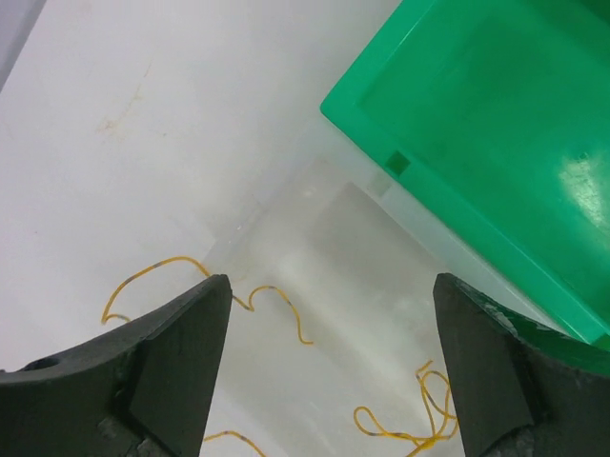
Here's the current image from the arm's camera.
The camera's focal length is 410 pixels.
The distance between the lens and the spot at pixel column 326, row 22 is 220 millimeters.
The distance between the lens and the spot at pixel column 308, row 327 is 241 millimeters.
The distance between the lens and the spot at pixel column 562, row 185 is 187 millimeters.
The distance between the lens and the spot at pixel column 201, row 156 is 254 millimeters.
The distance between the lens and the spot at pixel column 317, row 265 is 235 millimeters.
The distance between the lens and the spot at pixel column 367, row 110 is 144 millimeters.
